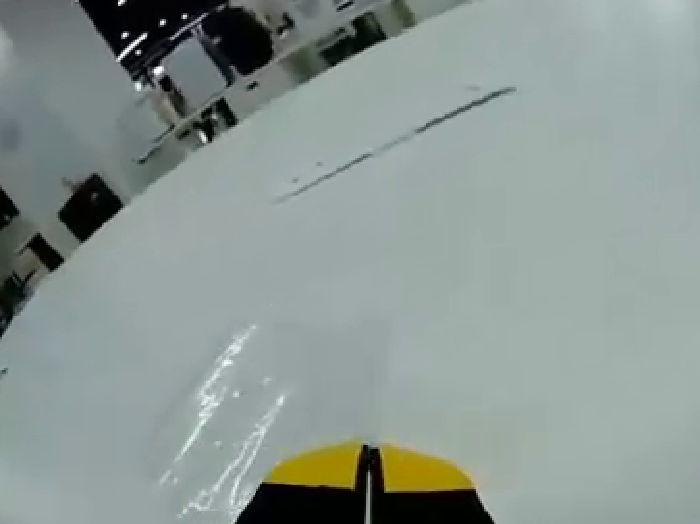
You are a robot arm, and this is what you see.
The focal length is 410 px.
Input: depth check: the spot at (537, 203) vs the white table at pixel (673, 197), which is farther
Answer in a sentence.
Output: It would be the spot at (537, 203).
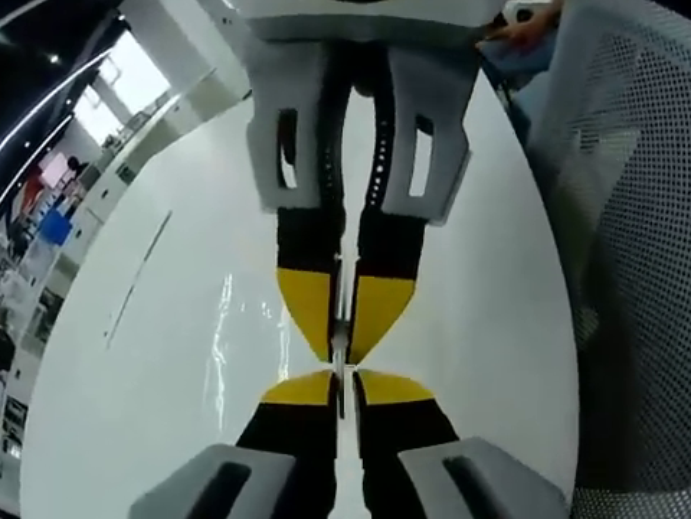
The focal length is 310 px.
Input: depth check: the spot at (464, 392) vs the table at pixel (160, 387), which is farther
Answer in a sentence.
Output: It would be the table at pixel (160, 387).
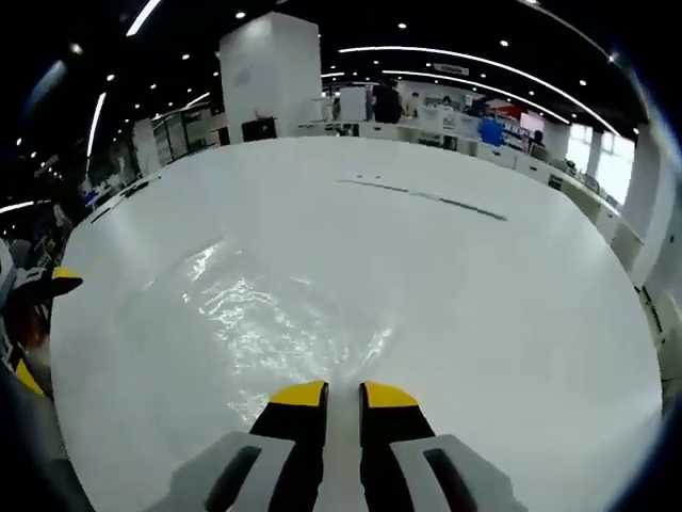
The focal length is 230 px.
Input: depth check: the spot at (443, 92) vs the tabletop at pixel (480, 299), which is farther
Answer in a sentence.
Output: It would be the spot at (443, 92).
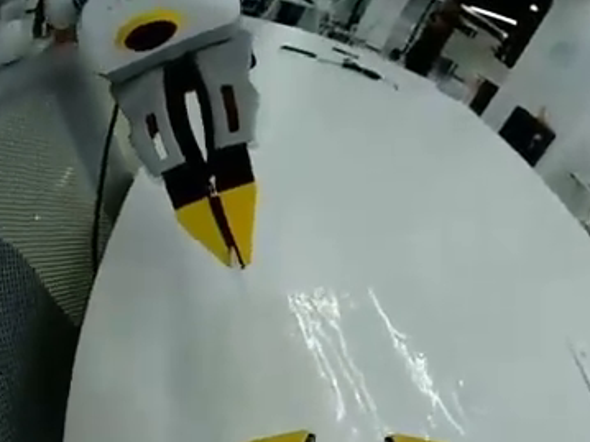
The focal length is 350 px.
Input: depth check: the bag at pixel (362, 337) vs the spot at (387, 25), which is farther
Answer in a sentence.
Output: It would be the spot at (387, 25).
